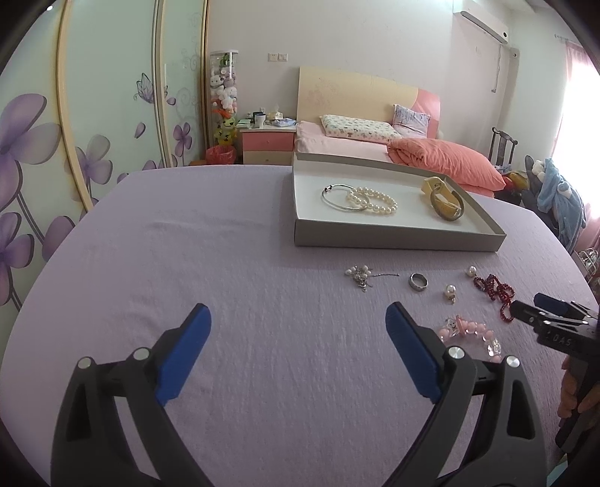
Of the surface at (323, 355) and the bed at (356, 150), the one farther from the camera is the bed at (356, 150).
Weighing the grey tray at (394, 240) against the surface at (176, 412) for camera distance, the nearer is the surface at (176, 412).
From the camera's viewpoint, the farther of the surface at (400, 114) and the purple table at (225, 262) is the surface at (400, 114).
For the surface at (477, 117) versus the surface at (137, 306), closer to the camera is the surface at (137, 306).
